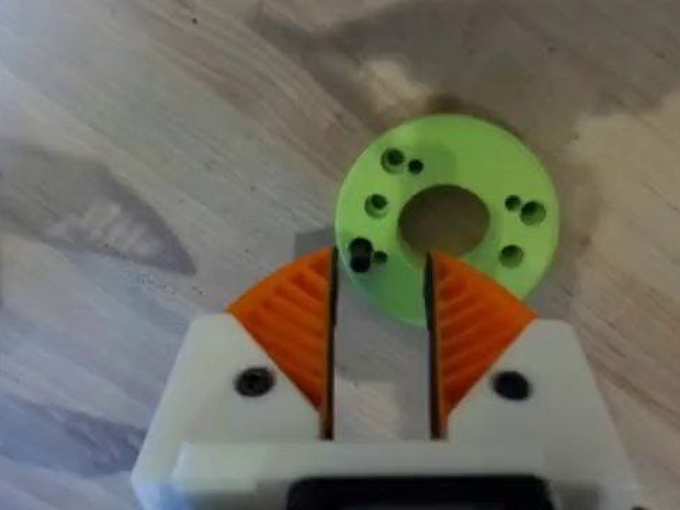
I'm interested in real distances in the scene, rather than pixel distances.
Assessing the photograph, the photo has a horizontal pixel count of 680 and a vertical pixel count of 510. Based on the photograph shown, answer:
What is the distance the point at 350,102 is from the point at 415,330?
10.8cm

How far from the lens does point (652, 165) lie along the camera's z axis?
0.20 metres

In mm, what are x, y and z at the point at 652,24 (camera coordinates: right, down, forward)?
(115, -85, 183)

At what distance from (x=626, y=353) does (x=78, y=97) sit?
0.27 meters

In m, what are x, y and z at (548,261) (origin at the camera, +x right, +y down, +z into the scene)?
(0.083, 0.003, 0.202)

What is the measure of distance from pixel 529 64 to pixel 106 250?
8.07 inches

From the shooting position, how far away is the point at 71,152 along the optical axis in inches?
9.38

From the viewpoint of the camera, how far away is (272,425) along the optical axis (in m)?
0.14

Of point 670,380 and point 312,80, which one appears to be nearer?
point 312,80

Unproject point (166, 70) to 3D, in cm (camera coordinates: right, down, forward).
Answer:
(-7.2, -7.7, 21.8)

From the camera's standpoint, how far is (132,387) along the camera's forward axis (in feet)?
0.92

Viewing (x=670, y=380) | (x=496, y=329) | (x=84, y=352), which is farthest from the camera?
(x=84, y=352)

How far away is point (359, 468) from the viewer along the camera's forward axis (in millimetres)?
111

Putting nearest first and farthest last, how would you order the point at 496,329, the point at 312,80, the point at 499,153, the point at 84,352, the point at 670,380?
the point at 496,329 < the point at 499,153 < the point at 312,80 < the point at 670,380 < the point at 84,352

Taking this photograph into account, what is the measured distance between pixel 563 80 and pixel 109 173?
0.646 ft

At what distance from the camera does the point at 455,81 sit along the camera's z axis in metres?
0.20

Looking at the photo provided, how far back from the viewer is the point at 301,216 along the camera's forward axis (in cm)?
23.1

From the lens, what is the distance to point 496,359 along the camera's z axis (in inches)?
6.16

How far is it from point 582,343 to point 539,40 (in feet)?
0.44

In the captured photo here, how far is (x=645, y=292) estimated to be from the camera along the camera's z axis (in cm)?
21.9

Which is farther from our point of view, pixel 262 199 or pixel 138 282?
pixel 138 282

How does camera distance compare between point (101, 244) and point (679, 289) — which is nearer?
point (679, 289)

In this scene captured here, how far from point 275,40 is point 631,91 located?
140 mm
